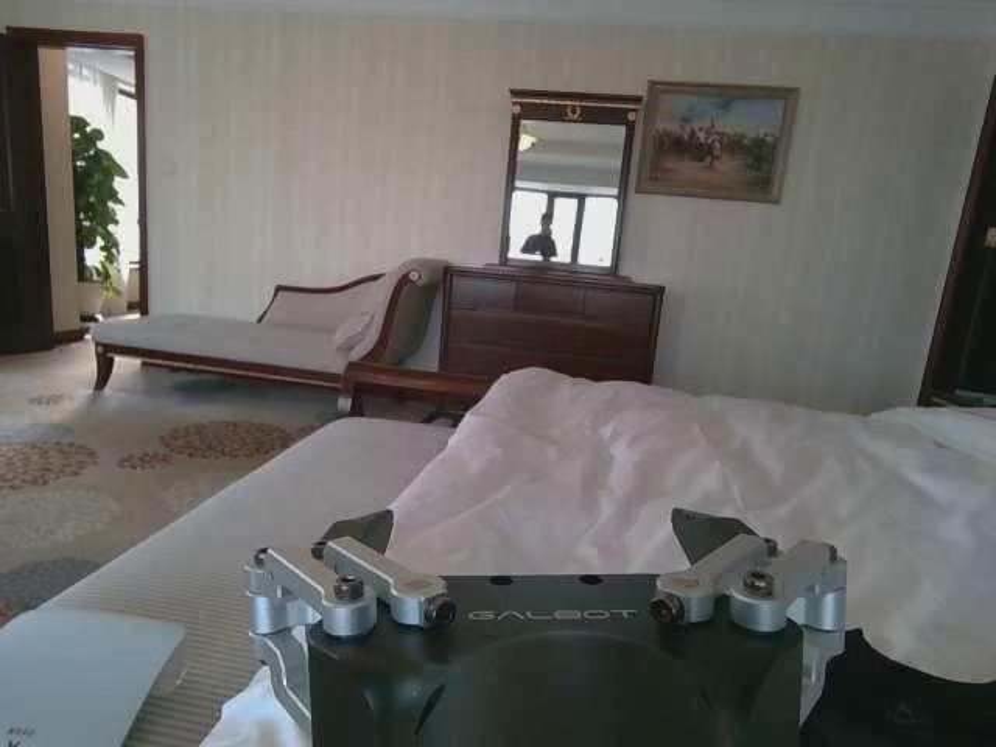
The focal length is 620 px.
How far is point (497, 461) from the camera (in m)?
0.949
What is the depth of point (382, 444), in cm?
157.9
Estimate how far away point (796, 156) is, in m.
3.318
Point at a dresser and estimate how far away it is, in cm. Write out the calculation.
Location: (509, 318)
Edges: (442, 318), (658, 330)
Apparent size = sqrt((658 - 442)^2 + (330 - 318)^2) = 216 px
True size: about 112.4 cm
Distance = focal length * true size / apparent size = 620 * 112.4 / 216 = 322.6 cm
